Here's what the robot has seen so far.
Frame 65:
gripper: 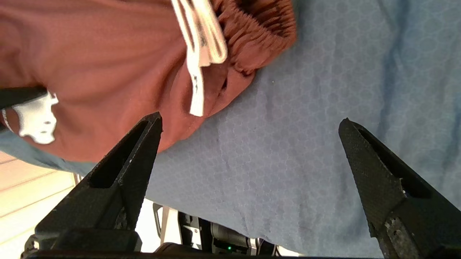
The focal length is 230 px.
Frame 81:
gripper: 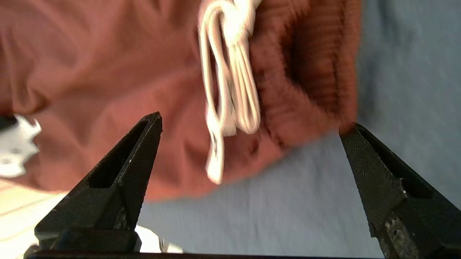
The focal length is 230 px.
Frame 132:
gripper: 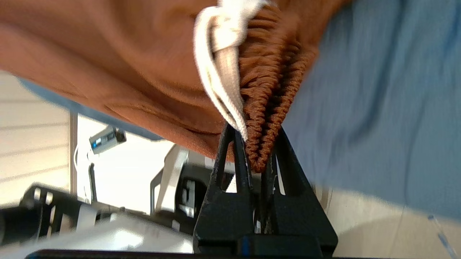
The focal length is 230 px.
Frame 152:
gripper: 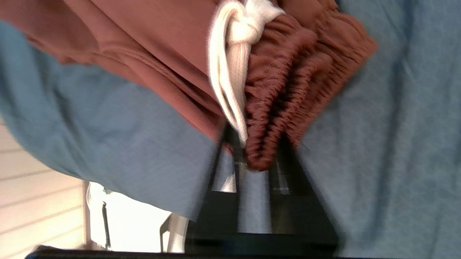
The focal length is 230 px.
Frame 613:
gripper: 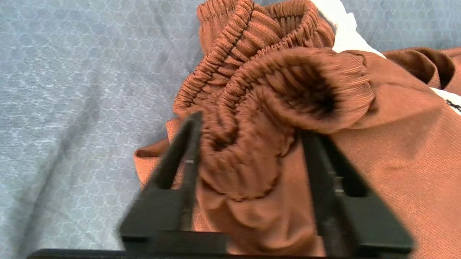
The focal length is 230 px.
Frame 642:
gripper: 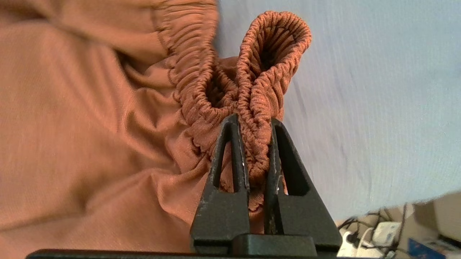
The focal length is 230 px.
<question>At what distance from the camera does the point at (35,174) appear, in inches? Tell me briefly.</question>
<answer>Close to 7.5 inches.</answer>
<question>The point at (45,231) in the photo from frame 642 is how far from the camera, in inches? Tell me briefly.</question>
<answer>About 7.5 inches from the camera.</answer>
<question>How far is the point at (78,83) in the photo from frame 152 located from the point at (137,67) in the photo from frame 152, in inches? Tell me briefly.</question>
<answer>Straight line: 7.9 inches.</answer>
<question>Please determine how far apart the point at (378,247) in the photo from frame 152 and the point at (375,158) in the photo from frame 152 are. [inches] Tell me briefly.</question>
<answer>That's roughly 2.6 inches.</answer>
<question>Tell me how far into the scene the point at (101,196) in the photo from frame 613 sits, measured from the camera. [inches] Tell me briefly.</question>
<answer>5.6 inches from the camera.</answer>
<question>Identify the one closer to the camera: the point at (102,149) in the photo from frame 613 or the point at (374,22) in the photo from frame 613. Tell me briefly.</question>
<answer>I'd say the point at (102,149) in the photo from frame 613.</answer>
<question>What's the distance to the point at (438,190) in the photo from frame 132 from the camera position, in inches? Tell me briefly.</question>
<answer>Depth: 7.2 inches.</answer>
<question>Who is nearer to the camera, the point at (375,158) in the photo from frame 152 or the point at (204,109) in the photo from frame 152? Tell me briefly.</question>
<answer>Pretty sure it's the point at (375,158) in the photo from frame 152.</answer>
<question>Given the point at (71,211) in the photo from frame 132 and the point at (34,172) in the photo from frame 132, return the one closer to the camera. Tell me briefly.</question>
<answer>the point at (71,211) in the photo from frame 132</answer>
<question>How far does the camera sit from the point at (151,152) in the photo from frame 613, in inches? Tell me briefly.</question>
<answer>Maybe 5.5 inches.</answer>
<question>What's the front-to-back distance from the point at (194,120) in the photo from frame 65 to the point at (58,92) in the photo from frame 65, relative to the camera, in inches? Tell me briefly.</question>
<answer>Close to 3.2 inches.</answer>
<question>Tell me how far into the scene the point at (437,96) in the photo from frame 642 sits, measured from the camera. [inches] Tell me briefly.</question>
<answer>Roughly 10.3 inches from the viewpoint.</answer>
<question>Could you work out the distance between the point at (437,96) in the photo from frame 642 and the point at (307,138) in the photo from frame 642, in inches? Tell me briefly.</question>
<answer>About 6.5 inches apart.</answer>
